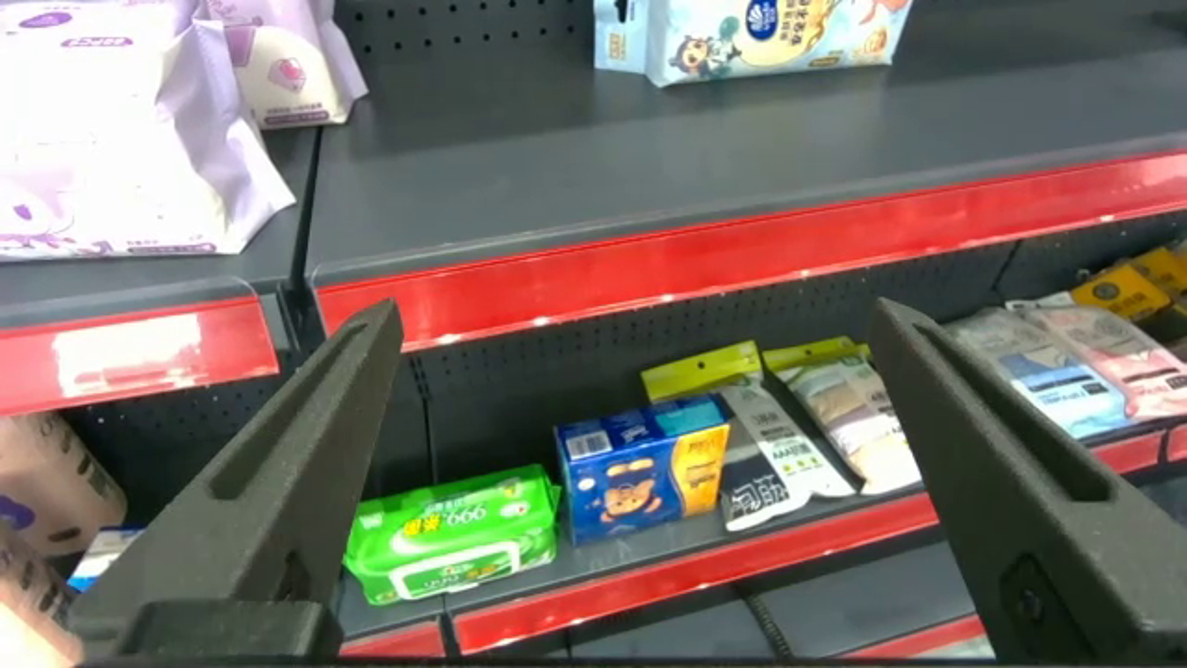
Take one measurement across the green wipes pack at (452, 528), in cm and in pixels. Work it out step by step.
Actual size: about 10.6 cm
Endpoints: (443, 484), (465, 589)
Apparent size = sqrt((465 - 443)^2 + (589 - 484)^2) = 107 px
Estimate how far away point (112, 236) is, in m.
0.30
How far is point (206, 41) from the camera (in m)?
0.29
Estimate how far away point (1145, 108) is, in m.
0.42
